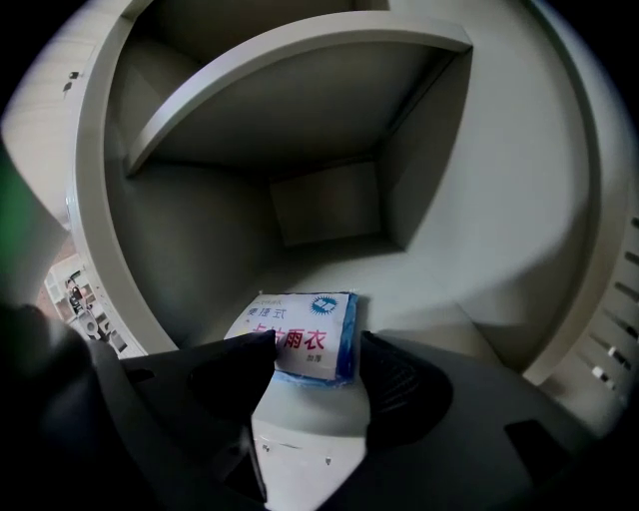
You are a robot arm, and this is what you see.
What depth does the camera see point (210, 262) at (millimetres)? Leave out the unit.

190

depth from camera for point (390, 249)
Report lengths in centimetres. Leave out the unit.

27.6

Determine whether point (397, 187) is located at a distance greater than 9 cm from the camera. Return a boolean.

True

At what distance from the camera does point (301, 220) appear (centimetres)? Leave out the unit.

42.9

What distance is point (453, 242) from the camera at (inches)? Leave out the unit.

4.5

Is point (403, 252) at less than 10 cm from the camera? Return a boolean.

False

